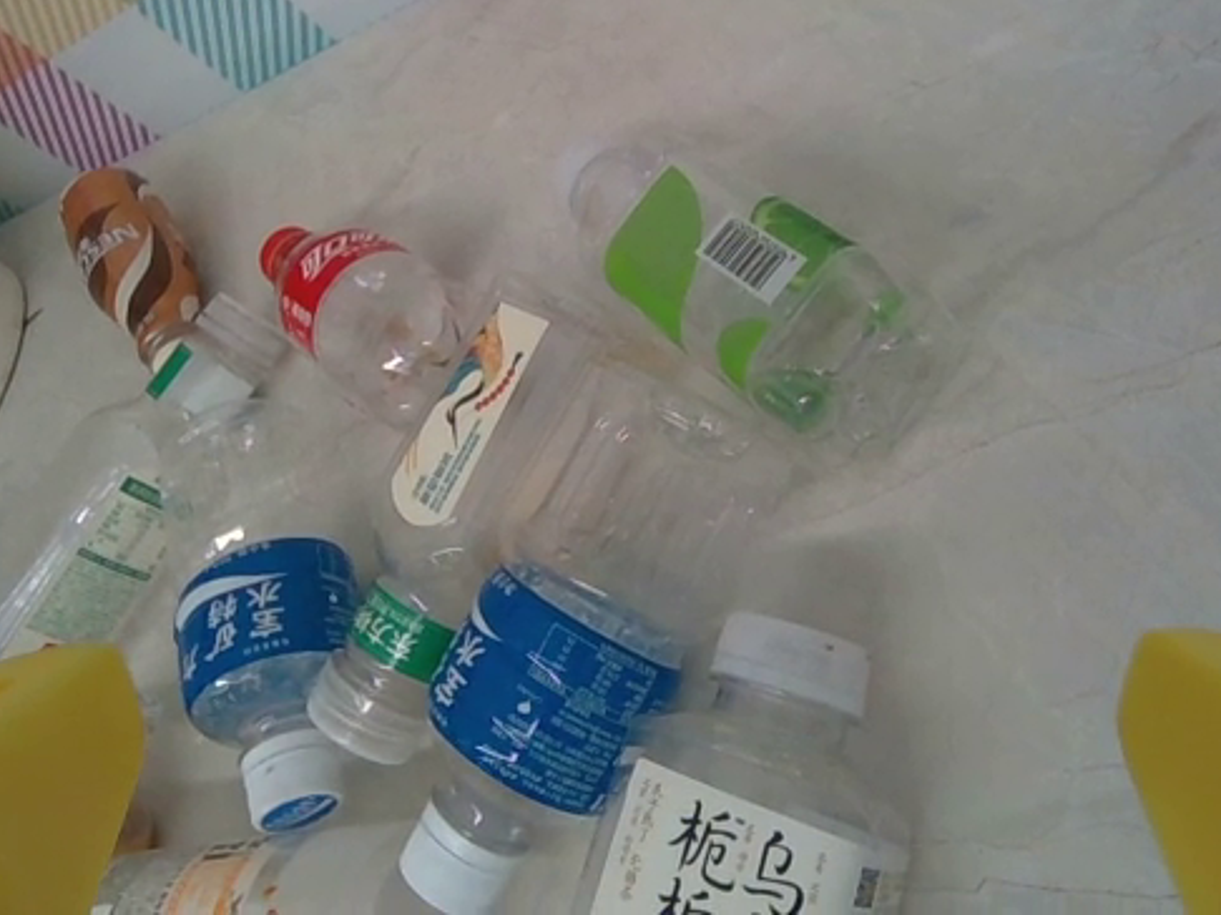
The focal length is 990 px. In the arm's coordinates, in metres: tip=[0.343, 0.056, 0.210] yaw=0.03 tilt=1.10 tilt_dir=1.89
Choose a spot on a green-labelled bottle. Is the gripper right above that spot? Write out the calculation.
Green-labelled bottle: at (759, 290)
Going straight down, the gripper lands at: (1037, 834)
Offset right in the image ≈ -0.034 m
Offset up in the image ≈ 0.136 m
Image right, in the arm's axes = (cos(yaw), sin(yaw)) = (cos(0.03), sin(0.03)) = (1.000, 0.030)
Image up, in the arm's axes = (-sin(yaw), cos(yaw)) = (-0.030, 1.000)
Move = offset right × image right + offset up × image up = -0.034 × (1.000, 0.030) + 0.136 × (-0.030, 1.000) = (-0.038, 0.135) m
Target = tip + move = (0.343, 0.056) + (-0.038, 0.135) = (0.305, 0.191) m
Distance to move = √((-0.038)² + 0.135²) = 0.140 m
Lined up (within 0.02 m)? 0.140 ≥ 0.02, so no
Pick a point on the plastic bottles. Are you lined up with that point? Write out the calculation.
Plastic bottles: at (571, 438)
Going straight down, the gripper lands at: (1037, 834)
Offset right in the image ≈ -0.098 m
Offset up in the image ≈ 0.107 m
Image right, in the arm's axes = (cos(yaw), sin(yaw)) = (cos(0.03), sin(0.03)) = (1.000, 0.030)
Image up, in the arm's axes = (-sin(yaw), cos(yaw)) = (-0.030, 1.000)
Move = offset right × image right + offset up × image up = -0.098 × (1.000, 0.030) + 0.107 × (-0.030, 1.000) = (-0.101, 0.104) m
Target = tip + move = (0.343, 0.056) + (-0.101, 0.104) = (0.242, 0.160) m
Distance to move = √((-0.101)² + 0.104²) = 0.145 m
Lined up (within 0.02 m)? 0.145 ≥ 0.02, so no
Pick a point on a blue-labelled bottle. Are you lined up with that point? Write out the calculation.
Blue-labelled bottle: at (546, 677)
Going straight down, the gripper lands at: (1037, 834)
Offset right in the image ≈ -0.106 m
Offset up in the image ≈ 0.039 m
Image right, in the arm's axes = (cos(yaw), sin(yaw)) = (cos(0.03), sin(0.03)) = (1.000, 0.030)
Image up, in the arm's axes = (-sin(yaw), cos(yaw)) = (-0.030, 1.000)
Move = offset right × image right + offset up × image up = -0.106 × (1.000, 0.030) + 0.039 × (-0.030, 1.000) = (-0.107, 0.036) m
Target = tip + move = (0.343, 0.056) + (-0.107, 0.036) = (0.236, 0.092) m
Distance to move = √((-0.107)² + 0.036²) = 0.113 m
Lined up (within 0.02 m)? 0.113 ≥ 0.02, so no
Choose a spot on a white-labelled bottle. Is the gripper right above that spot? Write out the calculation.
White-labelled bottle: at (734, 843)
Going straight down, the gripper lands at: (1037, 834)
Offset right in the image ≈ -0.059 m
Offset up in the image ≈ -0.002 m
Image right, in the arm's axes = (cos(yaw), sin(yaw)) = (cos(0.03), sin(0.03)) = (1.000, 0.030)
Image up, in the arm's axes = (-sin(yaw), cos(yaw)) = (-0.030, 1.000)
Move = offset right × image right + offset up × image up = -0.059 × (1.000, 0.030) + (-0.002) × (-0.030, 1.000) = (-0.059, -0.004) m
Target = tip + move = (0.343, 0.056) + (-0.059, -0.004) = (0.284, 0.052) m
Distance to move = √((-0.059)² + (-0.004)²) = 0.059 m
Lined up (within 0.02 m)? 0.059 ≥ 0.02, so no
